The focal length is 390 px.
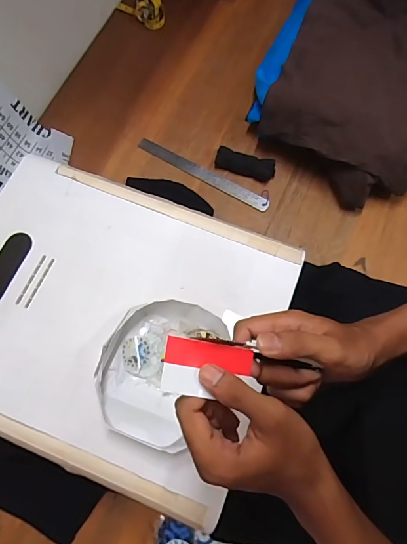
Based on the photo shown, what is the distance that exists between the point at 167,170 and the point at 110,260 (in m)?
0.324

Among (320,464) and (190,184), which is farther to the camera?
(190,184)

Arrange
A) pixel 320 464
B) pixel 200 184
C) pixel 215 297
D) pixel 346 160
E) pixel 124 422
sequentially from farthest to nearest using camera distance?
pixel 200 184, pixel 346 160, pixel 215 297, pixel 124 422, pixel 320 464

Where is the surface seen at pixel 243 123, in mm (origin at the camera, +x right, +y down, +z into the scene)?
(93, -345, 874)

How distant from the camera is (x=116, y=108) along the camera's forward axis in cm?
88.1

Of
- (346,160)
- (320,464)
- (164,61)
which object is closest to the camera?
(320,464)

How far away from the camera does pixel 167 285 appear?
0.575 metres

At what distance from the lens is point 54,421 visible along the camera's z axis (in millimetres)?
531

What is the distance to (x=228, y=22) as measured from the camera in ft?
3.196

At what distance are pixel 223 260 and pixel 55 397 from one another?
0.304m

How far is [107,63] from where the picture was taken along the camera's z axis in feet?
2.974

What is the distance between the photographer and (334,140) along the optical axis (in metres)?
0.729

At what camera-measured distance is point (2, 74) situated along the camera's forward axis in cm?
100.6

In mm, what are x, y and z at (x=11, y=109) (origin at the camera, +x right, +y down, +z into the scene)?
(-408, -345, 813)

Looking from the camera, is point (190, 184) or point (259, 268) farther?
point (190, 184)

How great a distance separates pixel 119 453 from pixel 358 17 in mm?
998

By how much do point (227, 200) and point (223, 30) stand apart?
49.4 cm

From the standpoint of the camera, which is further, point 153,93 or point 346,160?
point 153,93

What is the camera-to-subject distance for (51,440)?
525 millimetres

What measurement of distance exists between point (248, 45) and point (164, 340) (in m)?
0.840

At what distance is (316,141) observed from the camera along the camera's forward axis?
0.738 metres

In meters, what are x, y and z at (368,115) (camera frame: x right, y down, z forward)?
(0.327, -0.311, 0.744)

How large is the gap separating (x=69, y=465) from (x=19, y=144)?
674 millimetres
